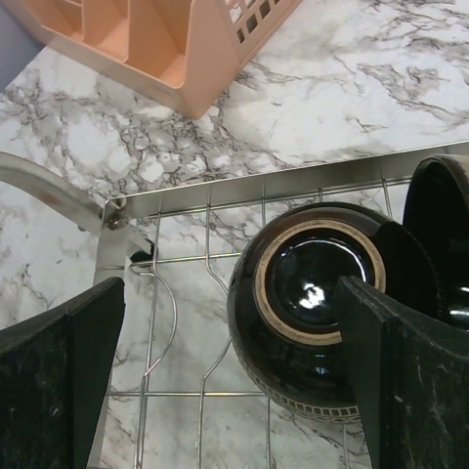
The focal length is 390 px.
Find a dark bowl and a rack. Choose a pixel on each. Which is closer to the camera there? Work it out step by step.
Dark bowl: at (285, 334), depth ≈ 16.1 cm
Rack: at (209, 207), depth ≈ 26.8 cm
Comparison: 16.1 < 26.8
Answer: dark bowl
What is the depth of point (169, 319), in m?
0.291
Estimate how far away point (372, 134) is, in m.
0.304
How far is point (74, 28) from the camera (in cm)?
45.8
